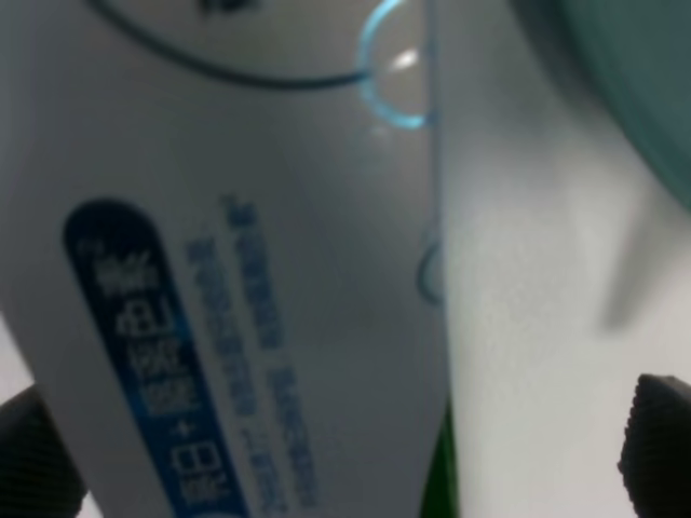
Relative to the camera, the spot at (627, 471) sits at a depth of 0.121 metres.
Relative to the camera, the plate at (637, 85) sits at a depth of 0.115 metres.
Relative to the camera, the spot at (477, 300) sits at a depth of 0.137 metres.
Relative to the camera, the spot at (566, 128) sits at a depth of 0.120 metres.
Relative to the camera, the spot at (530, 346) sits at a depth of 0.144 metres.
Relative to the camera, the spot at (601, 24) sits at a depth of 0.109 metres.
